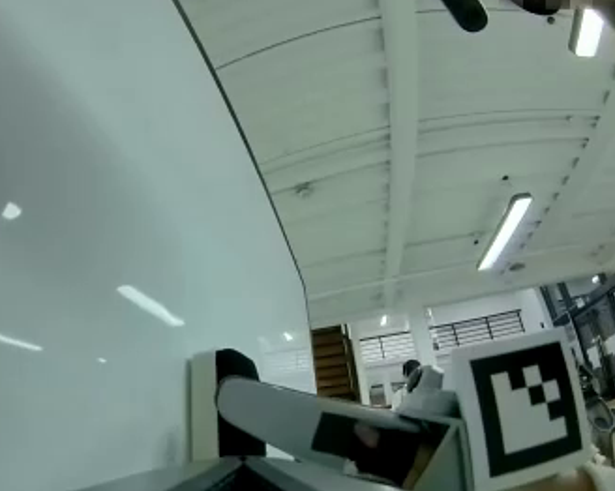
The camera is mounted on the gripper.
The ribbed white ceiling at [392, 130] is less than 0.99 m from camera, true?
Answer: No.
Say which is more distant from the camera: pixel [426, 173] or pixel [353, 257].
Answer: Pixel [353, 257].
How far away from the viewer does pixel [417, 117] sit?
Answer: 1.63 m.
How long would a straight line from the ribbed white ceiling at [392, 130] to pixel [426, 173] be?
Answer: 0.45 m.
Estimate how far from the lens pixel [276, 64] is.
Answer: 1.29 m.
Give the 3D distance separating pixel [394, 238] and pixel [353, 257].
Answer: 0.40 m.
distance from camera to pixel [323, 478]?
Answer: 0.07 m.
